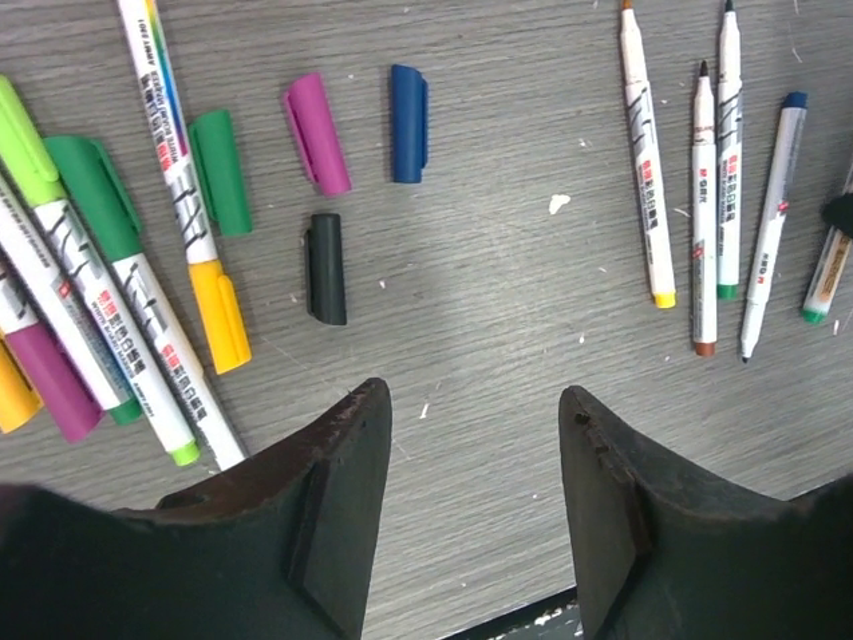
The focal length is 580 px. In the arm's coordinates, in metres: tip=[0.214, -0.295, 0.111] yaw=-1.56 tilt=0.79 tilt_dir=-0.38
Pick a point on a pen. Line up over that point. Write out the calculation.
Pen: pixel (776, 206)
Spot straight below the gripper: (394, 335)
Error right in the image ≈ 0.183 m
Error up in the image ≈ 0.053 m
Image right, in the arm's axes = (cos(yaw), sin(yaw)) = (cos(-1.56), sin(-1.56)) = (0.011, -1.000)
Image up, in the arm's axes = (-sin(yaw), cos(yaw)) = (1.000, 0.011)
Move = error right × image right + error up × image up = 0.183 × (0.011, -1.000) + 0.053 × (1.000, 0.011) = (0.055, -0.182) m
Target = tip + move = (0.214, -0.295) + (0.055, -0.182) = (0.269, -0.477) m
Distance to move = √(0.055² + (-0.182)²) = 0.190 m
Lined up before moving (within 0.02 m)? 0.190 ≥ 0.02, so no
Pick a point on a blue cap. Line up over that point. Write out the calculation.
Blue cap: pixel (409, 86)
Spot straight below the gripper: (394, 335)
Error right in the image ≈ 0.004 m
Error up in the image ≈ 0.094 m
Image right, in the arm's axes = (cos(yaw), sin(yaw)) = (cos(-1.56), sin(-1.56)) = (0.011, -1.000)
Image up, in the arm's axes = (-sin(yaw), cos(yaw)) = (1.000, 0.011)
Move = error right × image right + error up × image up = 0.004 × (0.011, -1.000) + 0.094 × (1.000, 0.011) = (0.094, -0.003) m
Target = tip + move = (0.214, -0.295) + (0.094, -0.003) = (0.308, -0.298) m
Distance to move = √(0.094² + (-0.003)²) = 0.094 m
Lined up before moving (within 0.02 m)? 0.094 ≥ 0.02, so no
